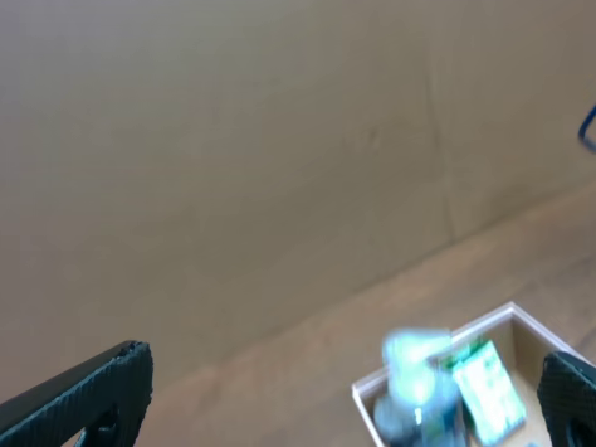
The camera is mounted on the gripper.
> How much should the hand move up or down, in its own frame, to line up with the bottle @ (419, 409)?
21.7 centimetres down
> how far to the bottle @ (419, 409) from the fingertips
about 27.9 centimetres
